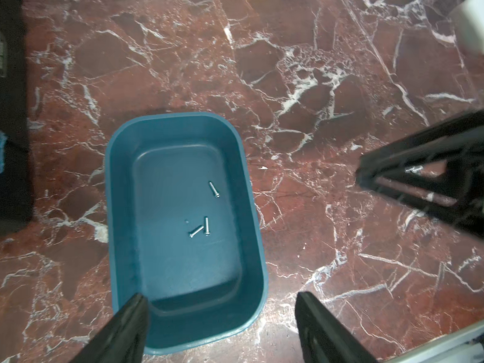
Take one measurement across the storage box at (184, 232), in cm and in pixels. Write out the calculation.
Actual size ≈ 16.6 cm
Edges: (108, 240), (259, 225)
Size in the image = √((259 - 108)² + (240 - 225)²) = 152 px
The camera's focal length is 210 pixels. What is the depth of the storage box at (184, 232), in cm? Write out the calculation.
Depth = focal length · actual size / size in the image = 210 · 16.6 / 152 = 22.9 cm
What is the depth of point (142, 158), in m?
0.302
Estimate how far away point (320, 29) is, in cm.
42.1
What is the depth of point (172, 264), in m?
0.280
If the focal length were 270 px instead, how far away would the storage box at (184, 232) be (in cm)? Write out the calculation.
Depth = focal length · actual size / size in the image = 270 · 16.6 / 152 = 29.5 cm
